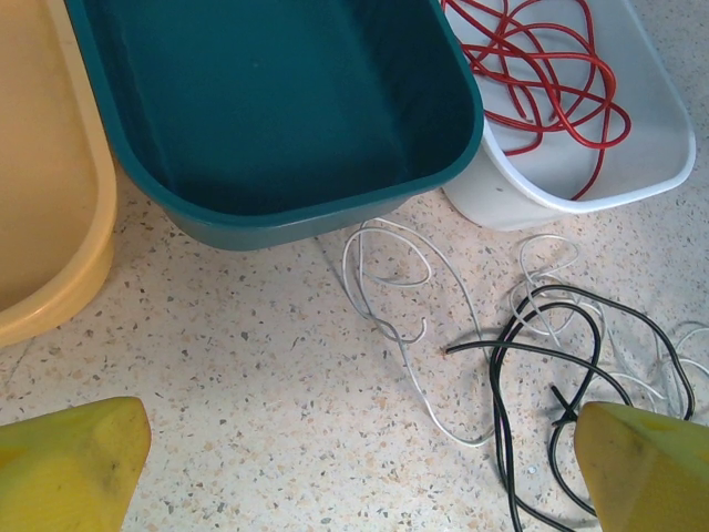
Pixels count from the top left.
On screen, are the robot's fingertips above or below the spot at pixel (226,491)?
Above.
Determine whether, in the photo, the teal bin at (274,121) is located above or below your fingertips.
Above.
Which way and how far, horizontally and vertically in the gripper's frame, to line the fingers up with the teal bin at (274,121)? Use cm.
Left: 5.0 centimetres, then up: 3.5 centimetres.
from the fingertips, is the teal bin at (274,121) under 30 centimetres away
Yes.
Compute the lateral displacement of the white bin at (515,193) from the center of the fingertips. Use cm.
Right: 7.6 centimetres.
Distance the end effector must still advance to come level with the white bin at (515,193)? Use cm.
14.1 centimetres.
